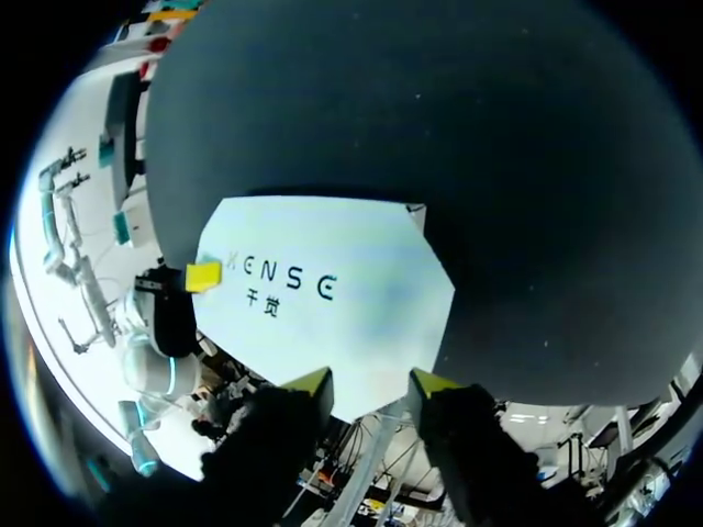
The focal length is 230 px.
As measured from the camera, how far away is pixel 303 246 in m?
0.15

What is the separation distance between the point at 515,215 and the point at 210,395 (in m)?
2.76

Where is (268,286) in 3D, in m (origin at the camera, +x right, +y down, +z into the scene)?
(-0.076, 0.004, 0.166)

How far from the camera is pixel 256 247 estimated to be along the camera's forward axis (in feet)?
0.58

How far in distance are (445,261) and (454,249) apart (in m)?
0.01

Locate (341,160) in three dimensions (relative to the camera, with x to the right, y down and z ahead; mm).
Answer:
(-21, -97, 166)

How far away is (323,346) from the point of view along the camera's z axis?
0.14 metres

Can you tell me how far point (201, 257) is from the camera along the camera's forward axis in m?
0.21

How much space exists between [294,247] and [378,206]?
6.6cm

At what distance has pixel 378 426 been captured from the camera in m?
0.93

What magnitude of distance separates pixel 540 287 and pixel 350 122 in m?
0.20

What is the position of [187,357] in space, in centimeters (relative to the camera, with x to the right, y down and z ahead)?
(-24.4, 10.3, 22.9)

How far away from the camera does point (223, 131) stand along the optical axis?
198mm

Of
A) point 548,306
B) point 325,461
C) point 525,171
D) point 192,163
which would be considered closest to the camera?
point 525,171

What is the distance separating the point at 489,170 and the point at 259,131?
0.708ft

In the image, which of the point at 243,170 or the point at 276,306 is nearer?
the point at 276,306

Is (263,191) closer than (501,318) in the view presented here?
No

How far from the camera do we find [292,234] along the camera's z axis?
160 millimetres

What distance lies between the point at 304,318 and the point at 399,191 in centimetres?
11.4

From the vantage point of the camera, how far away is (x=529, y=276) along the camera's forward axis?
14.4cm

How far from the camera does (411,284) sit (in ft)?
0.42

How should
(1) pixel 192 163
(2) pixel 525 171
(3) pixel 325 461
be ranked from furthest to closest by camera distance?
(3) pixel 325 461 → (1) pixel 192 163 → (2) pixel 525 171

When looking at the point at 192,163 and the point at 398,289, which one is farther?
the point at 192,163
